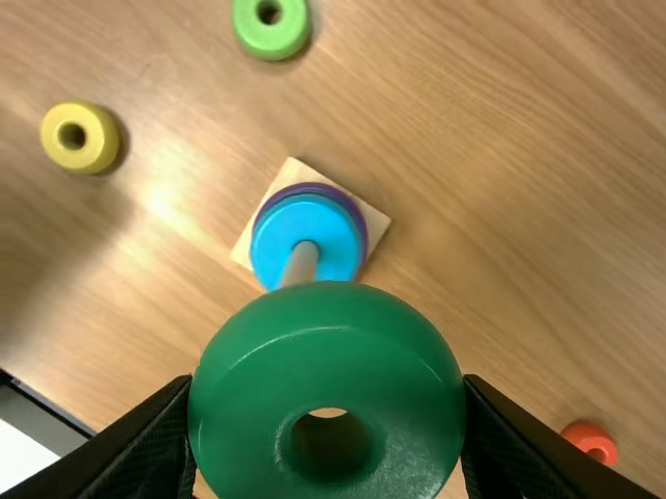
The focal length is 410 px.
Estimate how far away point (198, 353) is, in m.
0.317
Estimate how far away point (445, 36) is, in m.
0.282
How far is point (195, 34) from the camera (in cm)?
27.8
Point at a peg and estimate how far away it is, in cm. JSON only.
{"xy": [301, 262], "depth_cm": 18.8}
